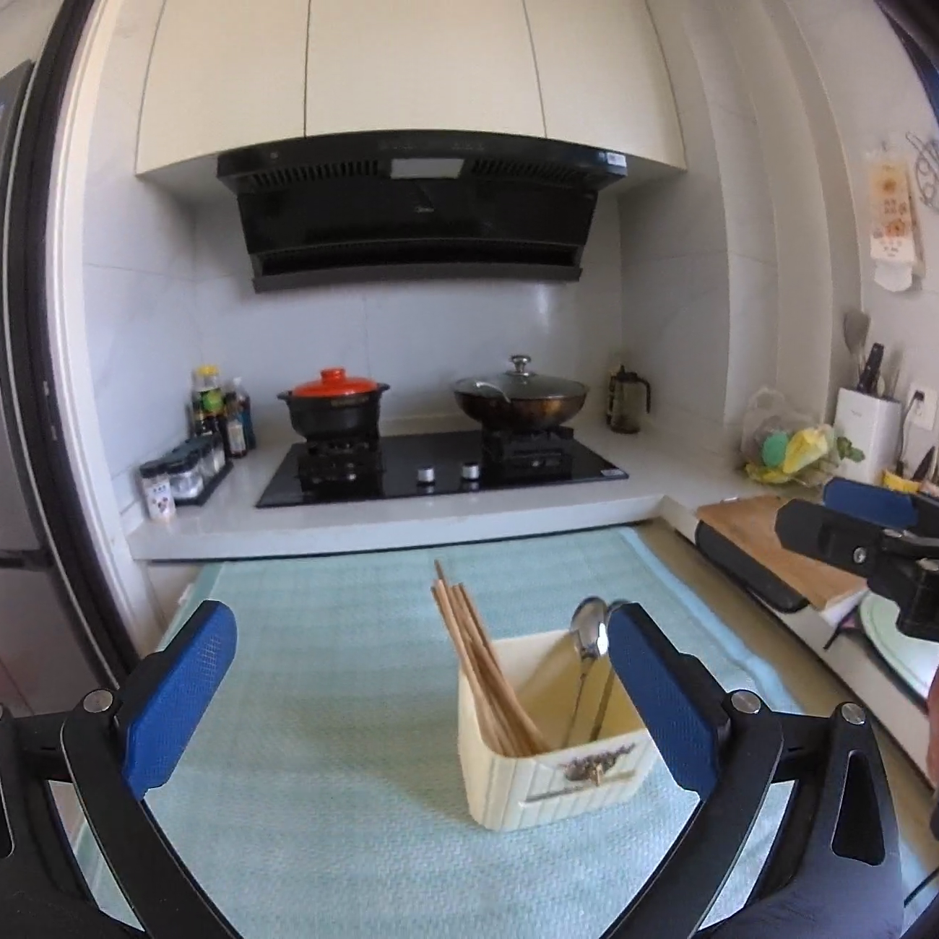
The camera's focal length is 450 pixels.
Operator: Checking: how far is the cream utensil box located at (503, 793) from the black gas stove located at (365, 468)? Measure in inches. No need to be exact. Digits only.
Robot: 30
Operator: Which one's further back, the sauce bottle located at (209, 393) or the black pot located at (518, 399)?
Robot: sauce bottle
